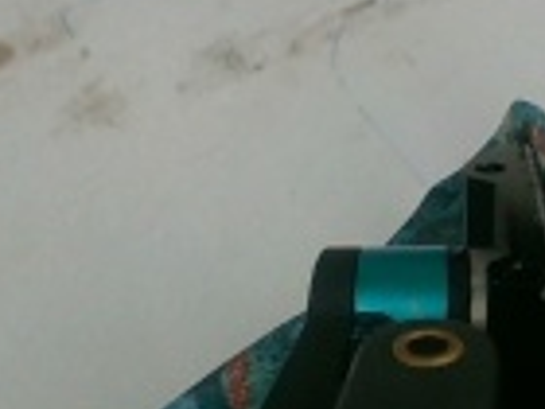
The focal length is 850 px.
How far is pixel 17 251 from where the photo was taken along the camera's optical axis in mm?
214

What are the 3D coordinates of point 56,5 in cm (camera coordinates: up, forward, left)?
(5.8, 27.1, 6.1)

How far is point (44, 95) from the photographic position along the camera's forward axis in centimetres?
24.7

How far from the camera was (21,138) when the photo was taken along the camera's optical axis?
239mm

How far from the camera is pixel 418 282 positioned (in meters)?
0.088

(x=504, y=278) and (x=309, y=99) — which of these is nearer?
(x=504, y=278)

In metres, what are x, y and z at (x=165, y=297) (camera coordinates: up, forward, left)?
(-0.021, 0.195, 0.022)

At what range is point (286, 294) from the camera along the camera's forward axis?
0.187 meters

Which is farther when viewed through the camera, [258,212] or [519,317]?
[258,212]

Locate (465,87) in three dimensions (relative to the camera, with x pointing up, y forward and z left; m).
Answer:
(0.030, 0.210, -0.049)

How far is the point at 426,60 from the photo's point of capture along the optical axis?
0.719ft

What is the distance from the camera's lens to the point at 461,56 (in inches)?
8.53

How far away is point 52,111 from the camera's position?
242 millimetres

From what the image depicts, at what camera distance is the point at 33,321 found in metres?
0.201

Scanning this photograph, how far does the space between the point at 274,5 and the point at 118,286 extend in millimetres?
94

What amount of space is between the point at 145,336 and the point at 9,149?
7.4 cm

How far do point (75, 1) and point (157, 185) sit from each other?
0.270 feet

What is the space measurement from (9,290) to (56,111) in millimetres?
56

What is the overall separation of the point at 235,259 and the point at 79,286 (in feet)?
0.116

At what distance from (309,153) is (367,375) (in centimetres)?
14.2
